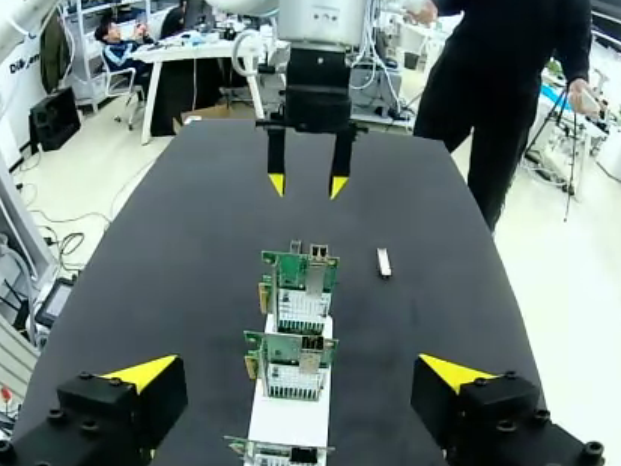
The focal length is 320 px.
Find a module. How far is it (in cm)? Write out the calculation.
Location: (295, 290)
Opposite edges: (261, 283), (332, 290)
Size in the image = sqrt((332 - 261)**2 + (290 - 283)**2) = 71 px
True size ~ 6.5 cm
Depth = focal length * true size / size in the image = 320 * 6.5 / 71 = 29.3 cm
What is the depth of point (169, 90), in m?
2.06
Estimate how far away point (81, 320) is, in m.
0.35
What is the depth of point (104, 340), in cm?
33.7
